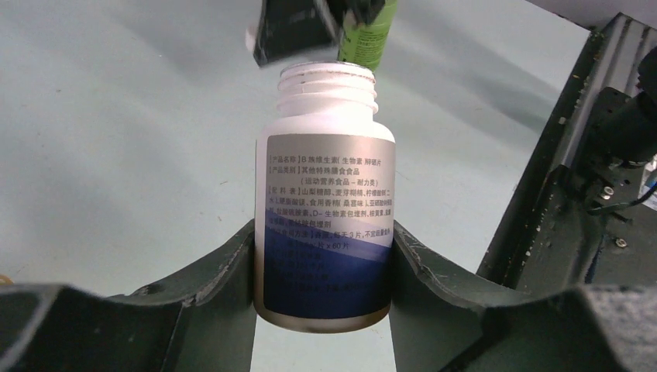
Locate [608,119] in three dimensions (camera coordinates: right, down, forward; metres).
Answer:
(0.324, -0.078, 0.384)

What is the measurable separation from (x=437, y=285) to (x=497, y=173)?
331 mm

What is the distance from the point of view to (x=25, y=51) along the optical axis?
0.367 metres

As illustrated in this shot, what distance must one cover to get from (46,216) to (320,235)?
1.000 ft

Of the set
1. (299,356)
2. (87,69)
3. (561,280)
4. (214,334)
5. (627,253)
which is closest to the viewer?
(214,334)

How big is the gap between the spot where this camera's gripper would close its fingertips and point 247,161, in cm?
20.7

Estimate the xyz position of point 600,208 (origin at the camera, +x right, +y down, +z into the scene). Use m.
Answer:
(0.283, 0.023, 0.345)

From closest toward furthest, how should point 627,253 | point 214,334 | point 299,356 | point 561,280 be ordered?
point 214,334, point 299,356, point 561,280, point 627,253

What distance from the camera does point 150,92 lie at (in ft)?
1.186

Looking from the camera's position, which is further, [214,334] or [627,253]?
[627,253]

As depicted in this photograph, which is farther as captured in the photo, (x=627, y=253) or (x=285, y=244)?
(x=627, y=253)

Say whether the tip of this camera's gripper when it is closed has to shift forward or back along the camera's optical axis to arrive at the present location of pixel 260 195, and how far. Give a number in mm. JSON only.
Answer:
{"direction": "back", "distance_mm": 40}

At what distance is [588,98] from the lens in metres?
0.442

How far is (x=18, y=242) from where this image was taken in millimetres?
270

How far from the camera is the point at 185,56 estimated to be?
39.4 cm

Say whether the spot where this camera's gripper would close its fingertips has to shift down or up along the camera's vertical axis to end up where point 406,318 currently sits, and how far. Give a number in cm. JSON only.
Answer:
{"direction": "down", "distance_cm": 2.4}

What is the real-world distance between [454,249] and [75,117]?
39.9 centimetres

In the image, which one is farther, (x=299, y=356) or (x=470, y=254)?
(x=470, y=254)

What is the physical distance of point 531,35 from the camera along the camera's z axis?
500mm

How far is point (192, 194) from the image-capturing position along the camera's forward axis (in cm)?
31.0

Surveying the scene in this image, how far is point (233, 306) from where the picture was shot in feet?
0.312

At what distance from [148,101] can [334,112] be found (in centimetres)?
32.7

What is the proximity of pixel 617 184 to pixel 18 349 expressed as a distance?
482mm

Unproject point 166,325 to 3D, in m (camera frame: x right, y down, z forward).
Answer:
(-0.028, 0.024, 0.057)

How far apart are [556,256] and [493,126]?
16.2 cm

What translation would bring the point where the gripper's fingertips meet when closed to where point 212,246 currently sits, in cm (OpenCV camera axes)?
(-10.1, 3.3, 14.1)

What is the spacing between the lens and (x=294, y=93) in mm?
106
